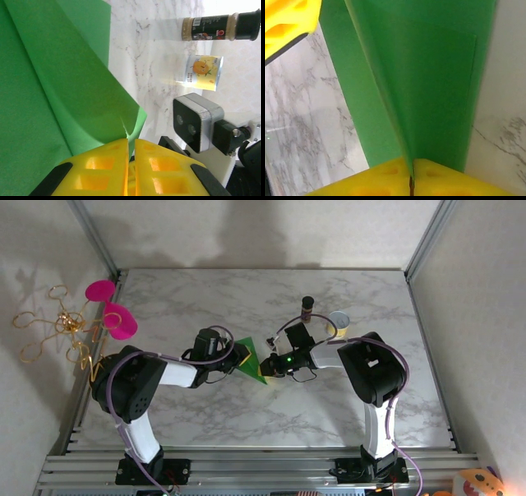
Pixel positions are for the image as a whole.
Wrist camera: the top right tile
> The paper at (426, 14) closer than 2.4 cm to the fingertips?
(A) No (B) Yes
A
